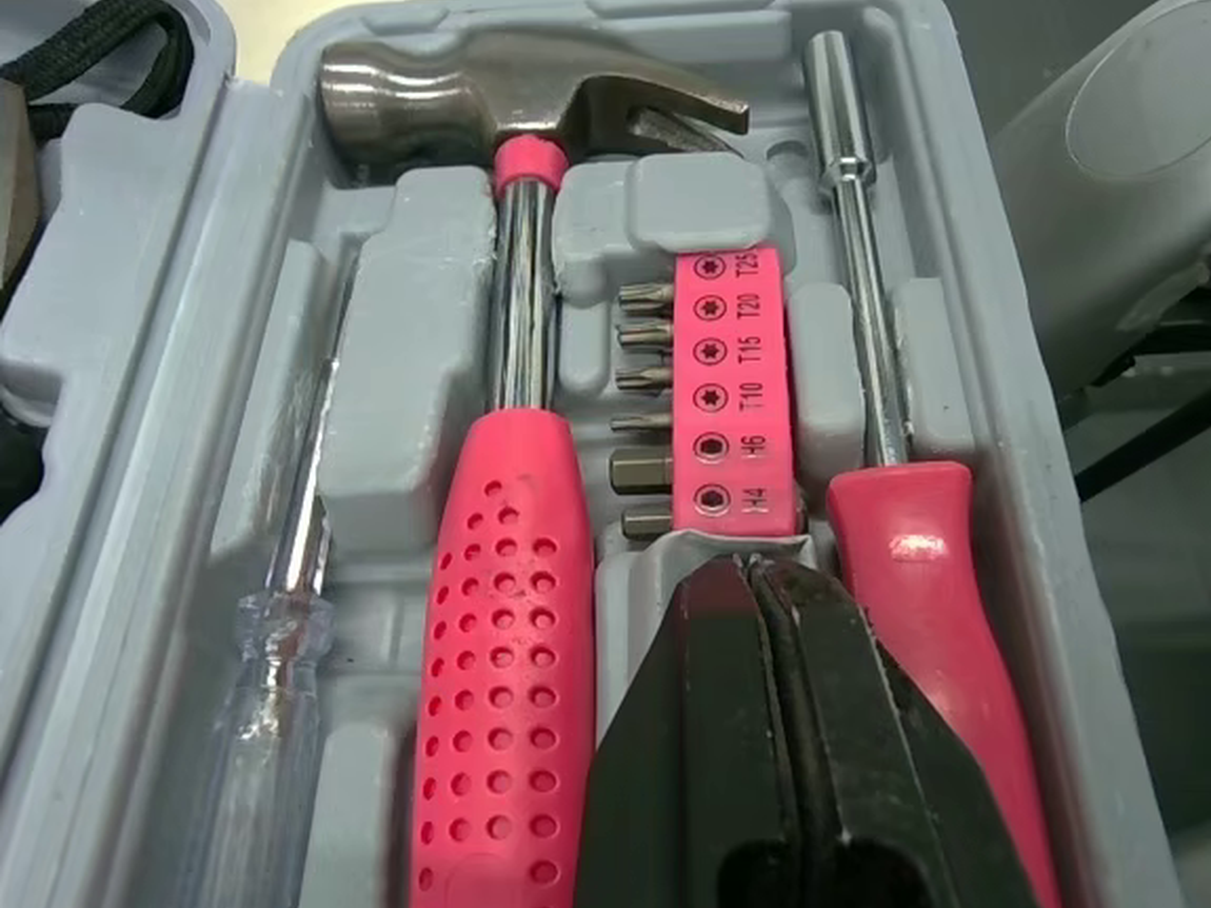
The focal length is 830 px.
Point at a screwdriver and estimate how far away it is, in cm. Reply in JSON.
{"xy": [900, 512], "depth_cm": 9.2}
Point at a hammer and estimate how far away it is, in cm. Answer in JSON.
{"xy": [531, 102], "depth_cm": 12.9}
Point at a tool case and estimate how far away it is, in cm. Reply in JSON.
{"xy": [175, 310], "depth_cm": 11.1}
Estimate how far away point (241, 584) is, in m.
0.102
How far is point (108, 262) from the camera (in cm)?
11.1
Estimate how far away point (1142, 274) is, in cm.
23.7
